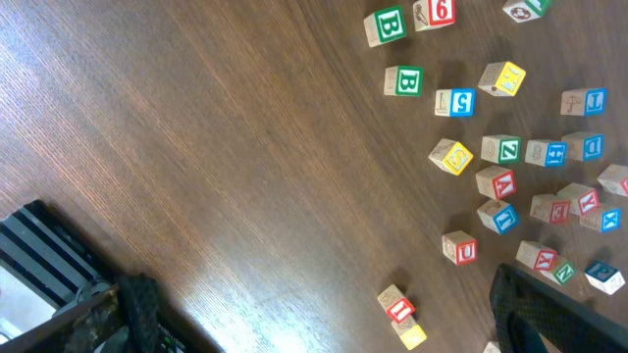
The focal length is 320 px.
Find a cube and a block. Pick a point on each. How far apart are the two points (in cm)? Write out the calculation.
Cube: at (504, 75), depth ≈ 35.9 cm
Block: at (583, 103), depth ≈ 39.2 cm
Gap across the image ≈ 12.0 cm
Depth gap = 39.2 − 35.9 = 3.3 cm
Straight-line distance = √(gap across the image² + depth gap²) = √(12.0² + 3.3²) = 12.4 cm
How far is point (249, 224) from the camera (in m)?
0.370
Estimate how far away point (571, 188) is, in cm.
44.3
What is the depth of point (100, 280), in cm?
34.9
